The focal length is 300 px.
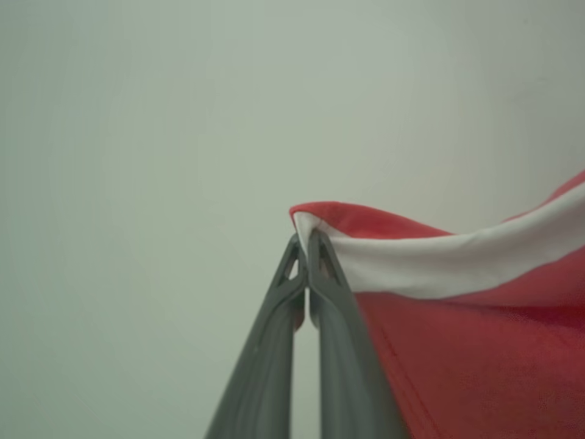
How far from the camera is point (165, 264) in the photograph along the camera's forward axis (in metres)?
0.436

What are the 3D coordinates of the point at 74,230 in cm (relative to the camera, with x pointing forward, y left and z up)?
(43.5, 32.2, -1.7)

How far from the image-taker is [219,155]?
0.471 m

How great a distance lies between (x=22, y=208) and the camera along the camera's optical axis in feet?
1.429

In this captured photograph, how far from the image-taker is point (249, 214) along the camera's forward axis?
461 mm

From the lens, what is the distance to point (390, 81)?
0.517 metres

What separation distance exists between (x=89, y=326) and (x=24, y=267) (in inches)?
5.12

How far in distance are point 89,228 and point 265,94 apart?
0.342 meters

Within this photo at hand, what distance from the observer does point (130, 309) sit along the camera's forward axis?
42.3 centimetres

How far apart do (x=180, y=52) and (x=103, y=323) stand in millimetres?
442

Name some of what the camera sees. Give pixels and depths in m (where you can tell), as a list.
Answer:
- plain pale wall (97, 183): 0.450 m
- garment (523, 341)

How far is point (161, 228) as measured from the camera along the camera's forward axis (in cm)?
44.4

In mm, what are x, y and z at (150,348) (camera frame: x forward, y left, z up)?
(421, 206, -188)

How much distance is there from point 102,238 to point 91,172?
10.4cm

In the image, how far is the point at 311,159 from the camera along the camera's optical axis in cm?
48.4
